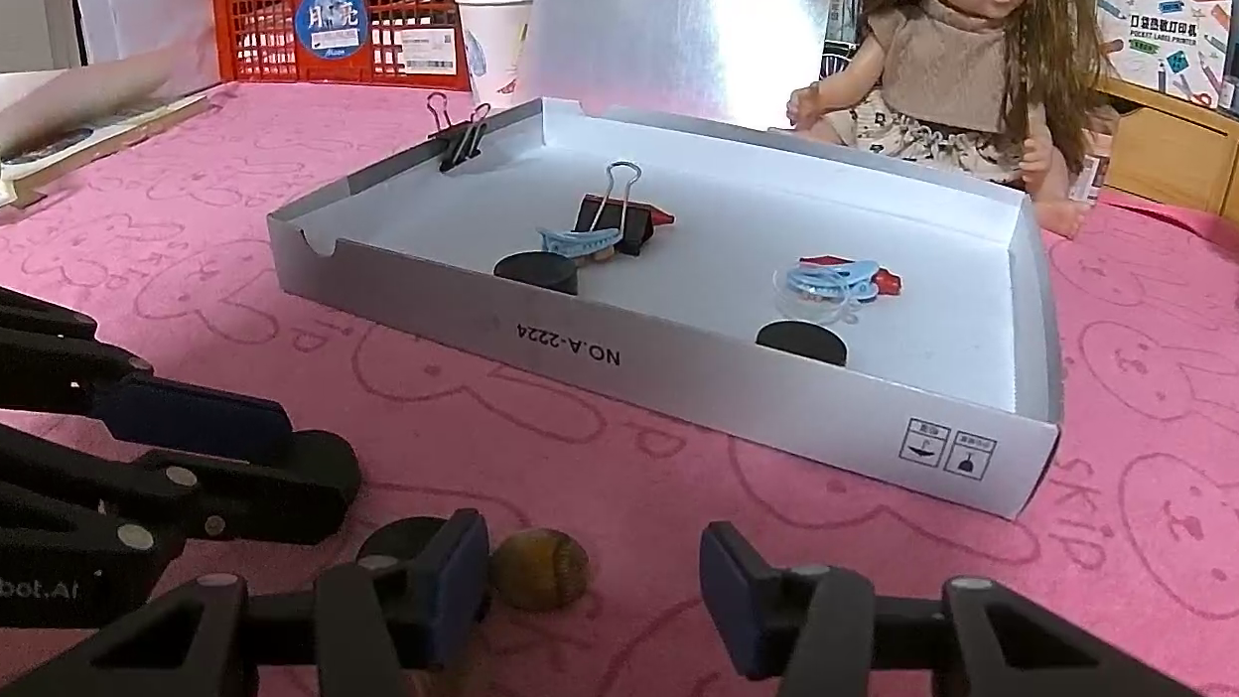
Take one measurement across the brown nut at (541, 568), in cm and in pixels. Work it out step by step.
True size ~ 2.1 cm
Edges: (541, 527), (541, 614)
Apparent size = 614 - 527 = 87 px
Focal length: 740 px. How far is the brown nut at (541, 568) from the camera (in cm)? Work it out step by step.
Distance from the camera = focal length * true size / apparent size = 740 * 2.1 / 87 = 17.9 cm
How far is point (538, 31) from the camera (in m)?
0.522
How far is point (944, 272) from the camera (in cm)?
32.2
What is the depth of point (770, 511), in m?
0.200
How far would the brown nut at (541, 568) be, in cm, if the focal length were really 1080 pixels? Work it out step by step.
Distance from the camera = focal length * true size / apparent size = 1080 * 2.1 / 87 = 26.1 cm
